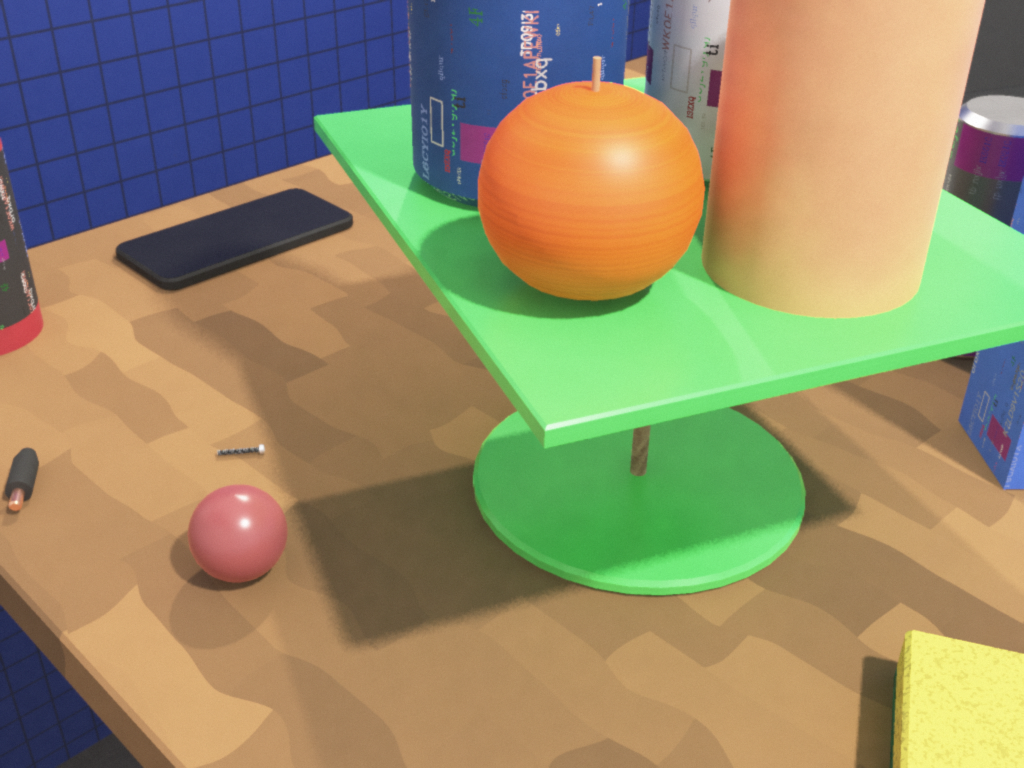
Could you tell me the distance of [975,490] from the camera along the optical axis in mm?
537

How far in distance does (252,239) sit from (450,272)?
36.9 centimetres

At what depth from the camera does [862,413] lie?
59.0 cm

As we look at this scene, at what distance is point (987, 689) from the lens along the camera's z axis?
1.314ft

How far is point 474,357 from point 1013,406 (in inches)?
10.68

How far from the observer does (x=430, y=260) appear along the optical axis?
0.405 m

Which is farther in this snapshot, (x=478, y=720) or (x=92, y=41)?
(x=92, y=41)

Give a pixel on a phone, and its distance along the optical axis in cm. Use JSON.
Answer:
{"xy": [232, 238], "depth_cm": 73.4}

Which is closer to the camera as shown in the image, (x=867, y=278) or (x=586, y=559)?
(x=867, y=278)

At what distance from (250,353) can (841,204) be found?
0.372m

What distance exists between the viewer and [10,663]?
110.6 centimetres

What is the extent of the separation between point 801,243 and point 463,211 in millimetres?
136

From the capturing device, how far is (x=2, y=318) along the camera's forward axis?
618 mm

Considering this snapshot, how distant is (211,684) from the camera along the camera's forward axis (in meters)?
0.431

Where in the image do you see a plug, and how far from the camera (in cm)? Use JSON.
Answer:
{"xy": [22, 478], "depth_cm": 51.7}

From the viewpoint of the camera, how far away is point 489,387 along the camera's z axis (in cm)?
60.6

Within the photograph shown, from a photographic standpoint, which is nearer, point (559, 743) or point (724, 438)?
point (559, 743)

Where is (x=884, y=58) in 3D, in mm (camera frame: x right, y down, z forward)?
(106, -93, 329)

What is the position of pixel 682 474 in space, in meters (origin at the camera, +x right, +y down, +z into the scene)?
(0.078, 0.042, 0.531)
